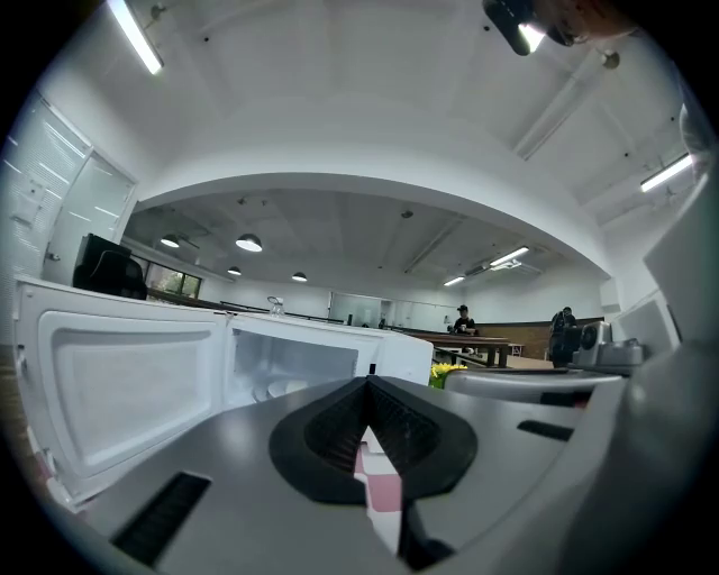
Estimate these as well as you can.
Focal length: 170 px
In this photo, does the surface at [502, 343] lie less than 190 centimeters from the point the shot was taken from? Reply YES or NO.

YES

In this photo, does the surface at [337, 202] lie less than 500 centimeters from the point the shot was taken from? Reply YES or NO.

YES

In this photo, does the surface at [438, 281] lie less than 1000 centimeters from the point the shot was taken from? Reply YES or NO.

YES

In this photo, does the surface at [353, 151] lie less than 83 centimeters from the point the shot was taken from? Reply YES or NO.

NO

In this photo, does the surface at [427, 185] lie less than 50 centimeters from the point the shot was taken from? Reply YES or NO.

NO

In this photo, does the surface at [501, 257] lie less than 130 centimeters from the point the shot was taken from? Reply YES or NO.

NO

